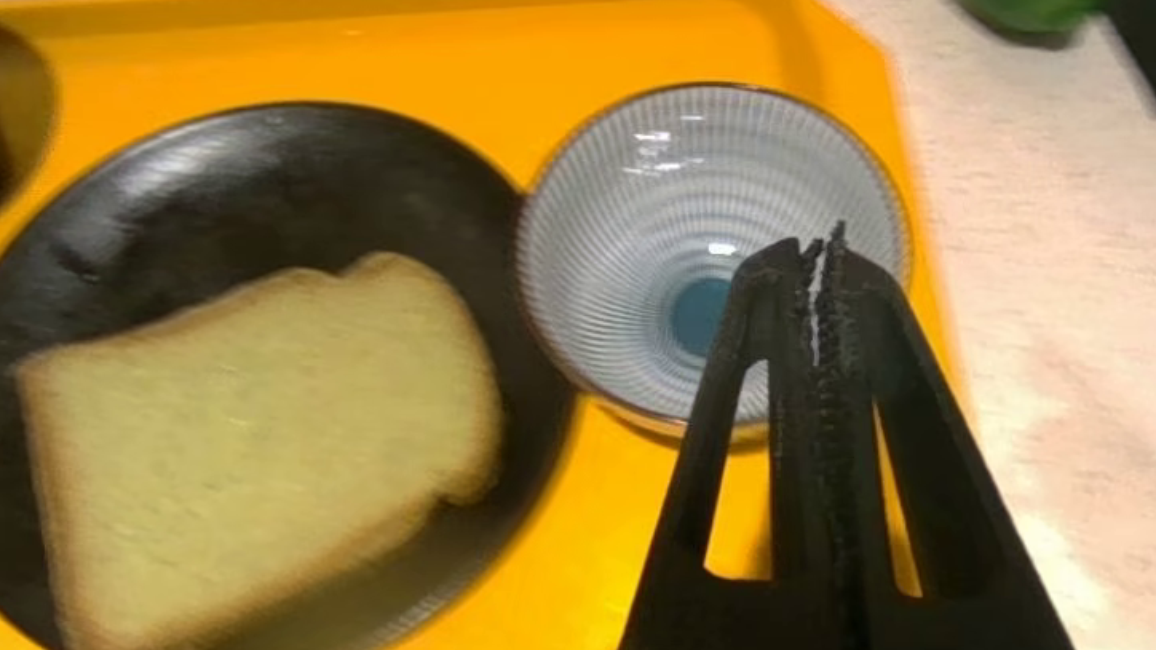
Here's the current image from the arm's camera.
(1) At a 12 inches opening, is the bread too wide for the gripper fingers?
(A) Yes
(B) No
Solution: B
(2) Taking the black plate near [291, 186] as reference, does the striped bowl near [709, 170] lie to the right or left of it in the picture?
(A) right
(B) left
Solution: A
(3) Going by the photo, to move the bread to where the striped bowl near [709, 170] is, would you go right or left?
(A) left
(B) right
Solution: B
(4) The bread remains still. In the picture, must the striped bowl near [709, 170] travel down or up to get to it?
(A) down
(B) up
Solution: A
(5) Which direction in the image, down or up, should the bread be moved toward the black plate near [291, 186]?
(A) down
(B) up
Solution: B
